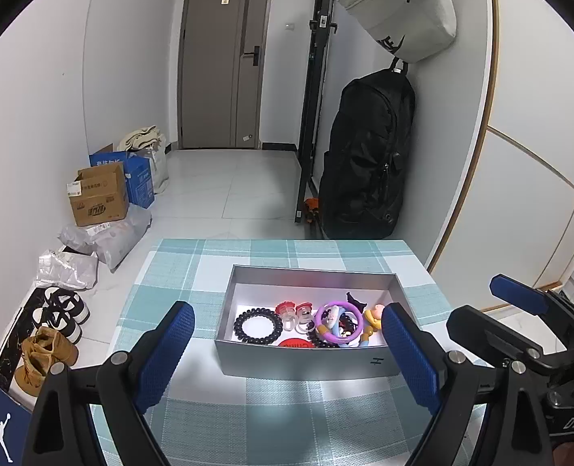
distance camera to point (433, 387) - 2.3 in
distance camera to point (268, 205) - 56.6 in
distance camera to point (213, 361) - 8.6 in
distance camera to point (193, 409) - 6.7 in
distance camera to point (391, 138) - 17.8 in
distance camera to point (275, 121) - 91.1 in
